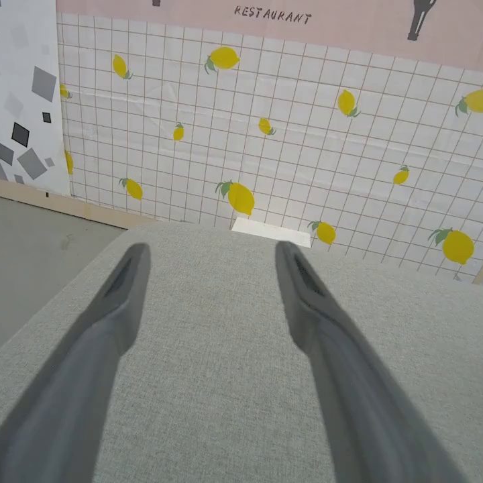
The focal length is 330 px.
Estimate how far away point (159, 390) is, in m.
0.242
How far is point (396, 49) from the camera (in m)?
0.717
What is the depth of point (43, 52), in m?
0.930
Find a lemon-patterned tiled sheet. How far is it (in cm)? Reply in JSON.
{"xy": [369, 149], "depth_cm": 82.1}
